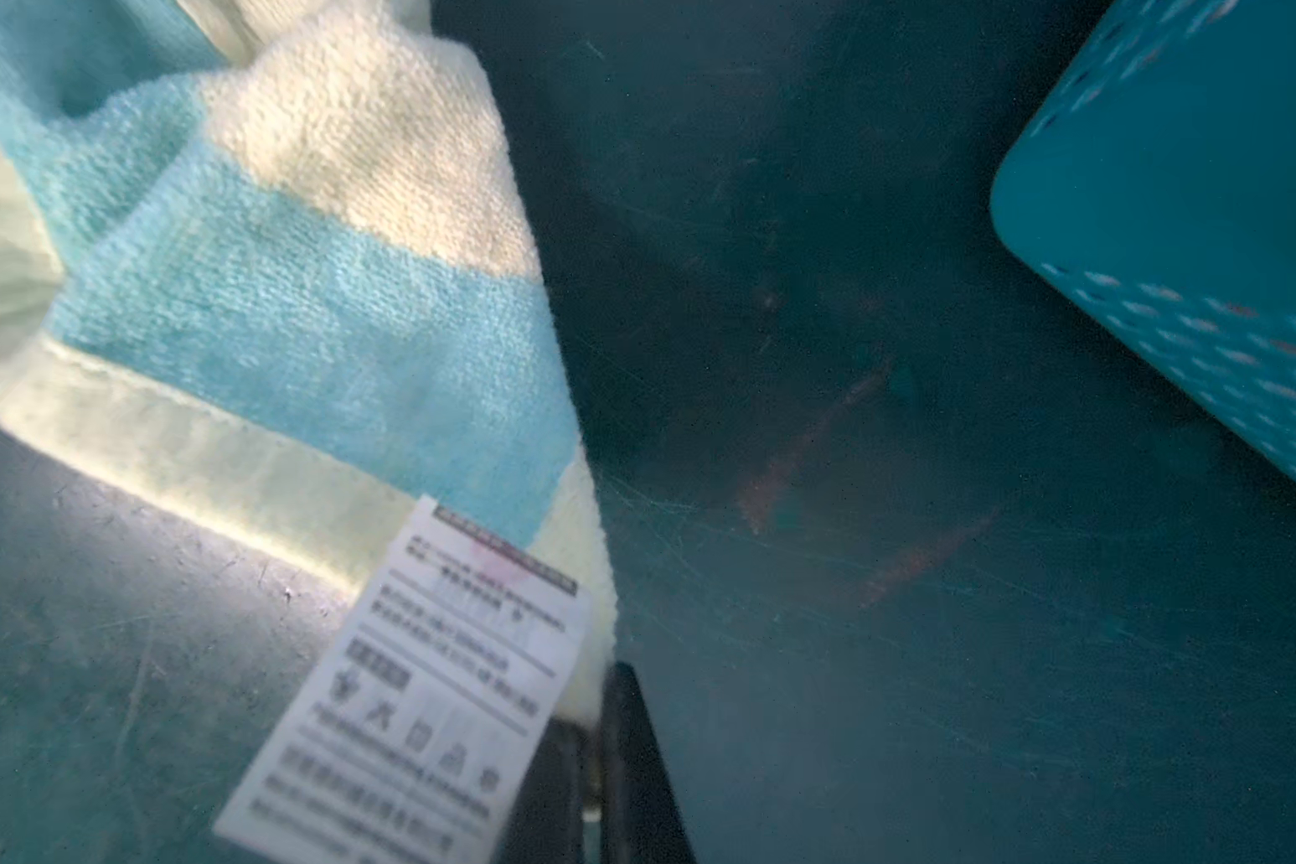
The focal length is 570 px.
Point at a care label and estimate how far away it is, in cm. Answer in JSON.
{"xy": [375, 792], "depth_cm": 6.6}
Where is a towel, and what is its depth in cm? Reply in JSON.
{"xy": [236, 244], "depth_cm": 9.9}
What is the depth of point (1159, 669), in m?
0.169
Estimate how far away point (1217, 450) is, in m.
0.158
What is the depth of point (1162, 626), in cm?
16.7
